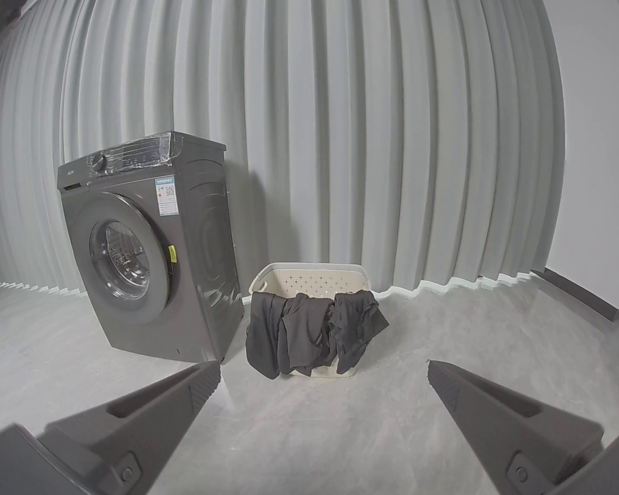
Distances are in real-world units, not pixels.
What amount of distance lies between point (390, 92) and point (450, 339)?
3.940 ft

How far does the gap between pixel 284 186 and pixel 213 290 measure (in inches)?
24.73

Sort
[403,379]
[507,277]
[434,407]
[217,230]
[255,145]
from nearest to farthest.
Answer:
[434,407] < [403,379] < [217,230] < [255,145] < [507,277]

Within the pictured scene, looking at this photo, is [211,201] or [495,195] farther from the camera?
[495,195]

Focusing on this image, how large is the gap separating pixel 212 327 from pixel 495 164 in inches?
64.74

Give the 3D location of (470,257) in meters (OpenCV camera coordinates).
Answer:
(1.020, 0.061, 1.235)

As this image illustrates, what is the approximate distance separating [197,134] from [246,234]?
58.4 cm

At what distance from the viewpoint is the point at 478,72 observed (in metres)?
0.883

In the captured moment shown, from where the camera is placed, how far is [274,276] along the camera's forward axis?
88.3 centimetres

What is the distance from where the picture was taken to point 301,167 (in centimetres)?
109.7

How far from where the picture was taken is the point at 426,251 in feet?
4.016

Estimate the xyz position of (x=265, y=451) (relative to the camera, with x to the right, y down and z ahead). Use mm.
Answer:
(-128, 564, 485)

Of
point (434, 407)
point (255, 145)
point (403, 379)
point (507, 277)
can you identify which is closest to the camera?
point (434, 407)

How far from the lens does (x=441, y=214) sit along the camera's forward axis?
1175 millimetres

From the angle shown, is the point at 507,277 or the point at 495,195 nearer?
the point at 495,195

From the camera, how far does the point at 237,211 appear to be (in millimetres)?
1128

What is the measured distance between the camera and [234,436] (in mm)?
527

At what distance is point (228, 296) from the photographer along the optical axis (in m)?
0.930

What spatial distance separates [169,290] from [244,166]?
730mm

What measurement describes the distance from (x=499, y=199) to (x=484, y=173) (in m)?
0.214

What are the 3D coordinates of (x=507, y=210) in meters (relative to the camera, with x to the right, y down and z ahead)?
(1.247, -0.241, 1.116)

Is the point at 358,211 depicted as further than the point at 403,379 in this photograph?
Yes

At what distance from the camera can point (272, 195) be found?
1.105m
